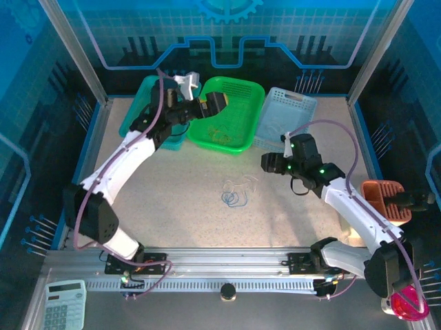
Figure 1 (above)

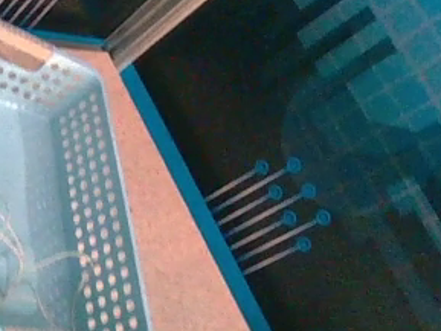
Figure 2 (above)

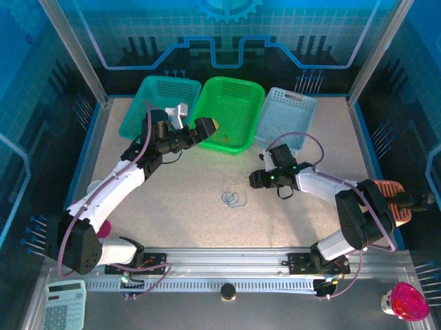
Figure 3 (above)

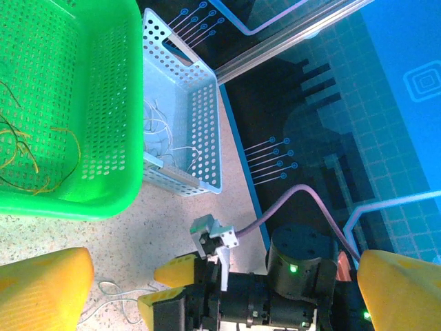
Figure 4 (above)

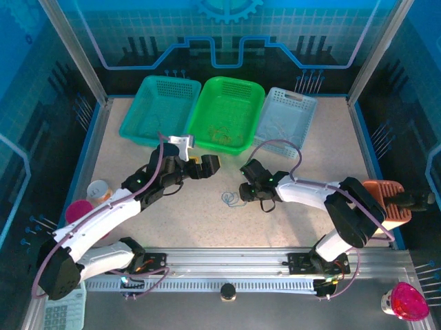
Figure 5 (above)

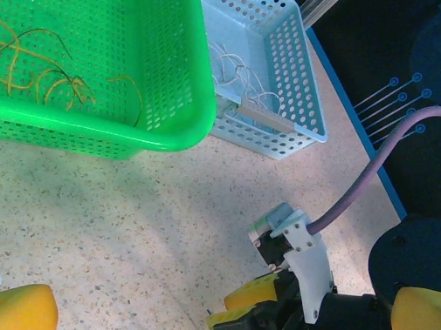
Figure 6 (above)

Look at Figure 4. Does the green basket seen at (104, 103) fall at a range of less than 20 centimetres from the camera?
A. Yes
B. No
B.
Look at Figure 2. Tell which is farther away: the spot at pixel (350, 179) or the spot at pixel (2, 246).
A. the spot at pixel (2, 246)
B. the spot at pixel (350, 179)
B.
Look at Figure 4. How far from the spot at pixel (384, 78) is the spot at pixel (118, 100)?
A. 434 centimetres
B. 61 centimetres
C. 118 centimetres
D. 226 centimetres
B.
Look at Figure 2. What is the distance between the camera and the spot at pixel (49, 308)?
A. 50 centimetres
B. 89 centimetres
A.
